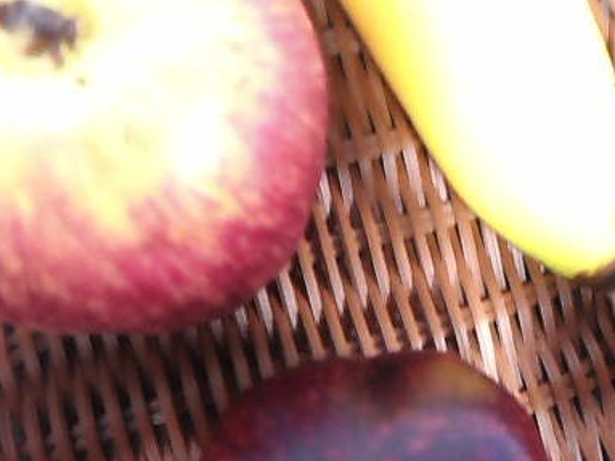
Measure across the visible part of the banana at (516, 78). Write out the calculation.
True size ≈ 3.8 cm
Edge pixels: (420, 135), (599, 29)
Size in pixels = √((599 − 420)² + (135 − 29)²) = 208 px
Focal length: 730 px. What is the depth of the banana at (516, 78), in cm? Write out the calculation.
Depth = focal length × true size ÷ size in pixels = 730 × 3.8 ÷ 208 = 13.3 cm
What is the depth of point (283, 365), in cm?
15.4
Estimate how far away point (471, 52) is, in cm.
12.9
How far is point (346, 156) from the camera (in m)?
0.16
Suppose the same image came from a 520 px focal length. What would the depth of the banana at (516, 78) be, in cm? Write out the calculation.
Depth = focal length × true size ÷ size in pixels = 520 × 3.8 ÷ 208 = 9.5 cm
